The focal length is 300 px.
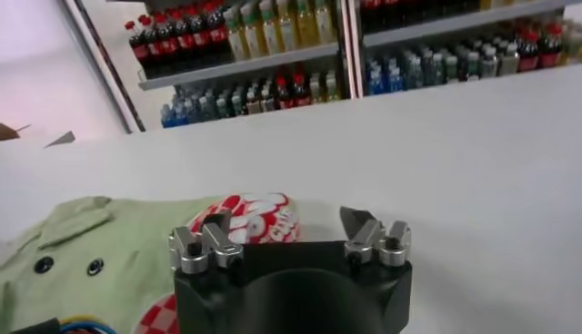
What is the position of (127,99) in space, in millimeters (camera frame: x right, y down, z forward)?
(-724, -310, 1300)

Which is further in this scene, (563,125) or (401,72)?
(401,72)

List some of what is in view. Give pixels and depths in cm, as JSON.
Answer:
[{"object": "shirt", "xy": [100, 262], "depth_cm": 27.2}]

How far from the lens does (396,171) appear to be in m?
0.299

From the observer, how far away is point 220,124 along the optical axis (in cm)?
50.0

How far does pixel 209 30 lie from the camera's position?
1.218 m

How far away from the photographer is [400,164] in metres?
0.307

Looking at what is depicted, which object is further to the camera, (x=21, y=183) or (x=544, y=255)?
(x=21, y=183)

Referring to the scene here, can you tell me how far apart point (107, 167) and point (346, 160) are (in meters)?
0.350

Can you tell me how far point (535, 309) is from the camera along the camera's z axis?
0.169 m

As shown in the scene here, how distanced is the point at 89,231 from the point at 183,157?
147 millimetres

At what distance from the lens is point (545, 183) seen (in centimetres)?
24.6

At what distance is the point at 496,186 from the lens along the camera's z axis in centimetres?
25.4

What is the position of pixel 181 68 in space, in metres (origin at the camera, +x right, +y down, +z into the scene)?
(-0.491, -0.444, 1.305)

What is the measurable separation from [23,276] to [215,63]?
3.738 feet

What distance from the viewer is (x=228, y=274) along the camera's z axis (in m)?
0.157

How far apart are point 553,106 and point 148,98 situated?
5.869ft

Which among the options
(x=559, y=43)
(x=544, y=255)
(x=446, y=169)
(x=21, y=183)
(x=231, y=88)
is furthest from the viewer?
(x=231, y=88)
